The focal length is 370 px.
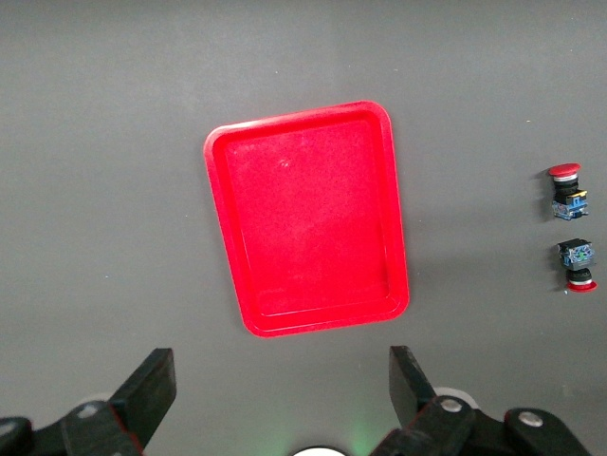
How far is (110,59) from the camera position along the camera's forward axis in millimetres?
513

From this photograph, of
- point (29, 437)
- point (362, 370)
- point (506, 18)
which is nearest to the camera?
point (29, 437)

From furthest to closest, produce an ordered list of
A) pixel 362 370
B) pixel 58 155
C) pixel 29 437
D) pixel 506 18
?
pixel 362 370 → pixel 58 155 → pixel 506 18 → pixel 29 437

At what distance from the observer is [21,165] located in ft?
1.81

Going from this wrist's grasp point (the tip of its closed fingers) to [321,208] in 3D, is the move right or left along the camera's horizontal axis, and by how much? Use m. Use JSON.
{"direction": "right", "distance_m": 0.033}

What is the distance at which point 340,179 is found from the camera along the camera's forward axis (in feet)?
1.81

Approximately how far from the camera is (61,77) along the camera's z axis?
0.52m

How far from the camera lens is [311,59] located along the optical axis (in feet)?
1.68

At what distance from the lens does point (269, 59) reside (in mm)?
512

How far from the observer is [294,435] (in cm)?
67.6

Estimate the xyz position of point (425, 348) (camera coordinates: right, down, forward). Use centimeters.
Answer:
(20.4, 19.9, 62.7)

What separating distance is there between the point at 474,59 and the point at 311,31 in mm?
231

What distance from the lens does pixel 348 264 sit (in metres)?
0.59

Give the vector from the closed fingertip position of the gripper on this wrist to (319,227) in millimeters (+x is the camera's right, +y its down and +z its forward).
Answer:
(30, -69, 409)

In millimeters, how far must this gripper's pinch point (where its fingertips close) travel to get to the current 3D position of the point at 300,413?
566

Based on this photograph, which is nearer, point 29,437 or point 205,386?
point 29,437

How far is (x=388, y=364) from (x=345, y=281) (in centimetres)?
17.3

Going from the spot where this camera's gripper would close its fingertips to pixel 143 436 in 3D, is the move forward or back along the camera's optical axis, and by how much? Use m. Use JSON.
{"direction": "back", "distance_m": 0.040}

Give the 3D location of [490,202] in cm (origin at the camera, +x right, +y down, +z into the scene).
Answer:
(28.3, -4.5, 56.2)

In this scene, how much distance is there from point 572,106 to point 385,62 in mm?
279

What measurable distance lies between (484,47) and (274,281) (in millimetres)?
459

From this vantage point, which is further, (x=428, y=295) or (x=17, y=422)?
(x=428, y=295)

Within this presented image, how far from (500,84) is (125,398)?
0.58 m

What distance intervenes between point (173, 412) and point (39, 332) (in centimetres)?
26.9

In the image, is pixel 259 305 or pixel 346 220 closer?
pixel 346 220

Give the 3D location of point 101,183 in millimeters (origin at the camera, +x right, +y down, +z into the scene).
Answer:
(-312, -74, 558)

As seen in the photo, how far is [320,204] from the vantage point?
564 millimetres
